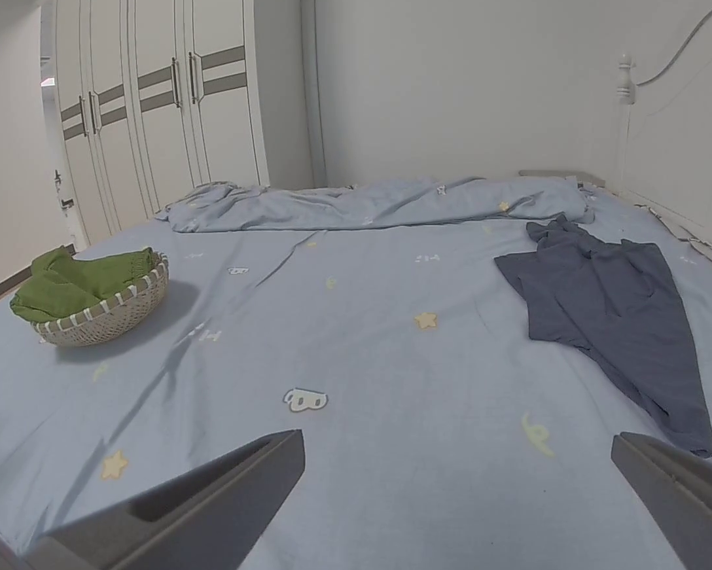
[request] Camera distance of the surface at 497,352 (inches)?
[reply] around 15.1 inches
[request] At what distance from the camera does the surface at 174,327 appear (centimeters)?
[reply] around 54.2 centimeters
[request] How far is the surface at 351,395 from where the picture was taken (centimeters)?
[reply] around 36.3 centimeters
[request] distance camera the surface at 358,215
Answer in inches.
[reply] around 37.2 inches
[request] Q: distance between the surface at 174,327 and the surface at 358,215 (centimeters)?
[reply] around 56.7 centimeters
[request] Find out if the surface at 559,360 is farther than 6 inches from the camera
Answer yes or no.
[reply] yes
